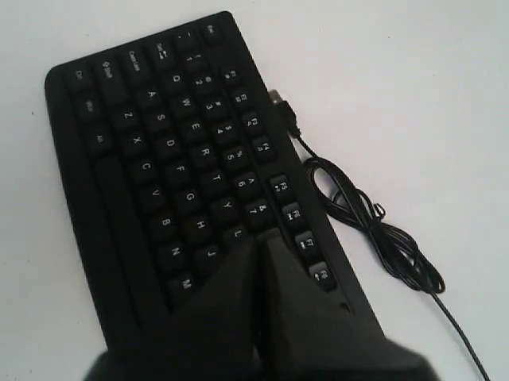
The lateral move that lines the hand up with the keyboard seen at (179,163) is 1.9 in left.
